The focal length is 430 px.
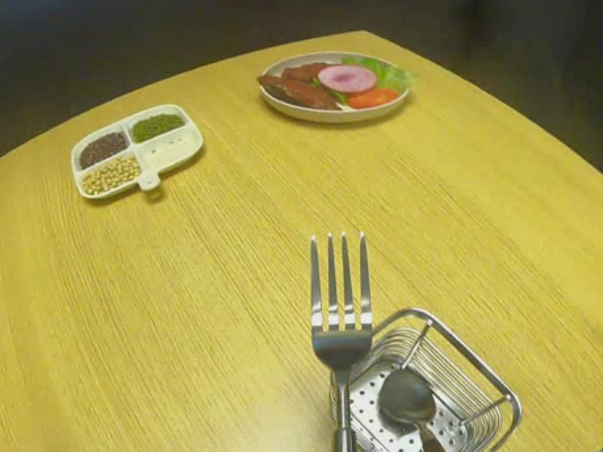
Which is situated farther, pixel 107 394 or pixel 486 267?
pixel 486 267

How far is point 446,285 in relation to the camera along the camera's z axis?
355 mm

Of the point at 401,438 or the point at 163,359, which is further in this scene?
the point at 163,359

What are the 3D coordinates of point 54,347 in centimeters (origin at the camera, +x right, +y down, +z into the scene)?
(-22.4, 10.6, 32.6)

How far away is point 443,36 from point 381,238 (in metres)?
0.82

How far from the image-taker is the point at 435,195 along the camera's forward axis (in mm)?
443

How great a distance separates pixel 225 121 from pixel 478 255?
381 mm

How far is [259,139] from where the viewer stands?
52.8cm

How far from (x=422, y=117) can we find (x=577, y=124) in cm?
35.3

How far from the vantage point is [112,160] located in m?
0.50

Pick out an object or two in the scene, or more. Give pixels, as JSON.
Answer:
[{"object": "fork", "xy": [340, 329]}, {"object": "wire cutlery holder", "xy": [481, 381]}]

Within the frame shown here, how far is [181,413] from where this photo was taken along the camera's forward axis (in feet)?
0.92

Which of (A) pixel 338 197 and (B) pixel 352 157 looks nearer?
(A) pixel 338 197

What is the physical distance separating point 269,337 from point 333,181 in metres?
0.21

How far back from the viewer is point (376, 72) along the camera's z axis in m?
0.62

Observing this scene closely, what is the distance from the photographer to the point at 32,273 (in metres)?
0.39

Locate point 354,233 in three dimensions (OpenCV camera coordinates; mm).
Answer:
(49, 7, 402)

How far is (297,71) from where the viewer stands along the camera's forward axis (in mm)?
636
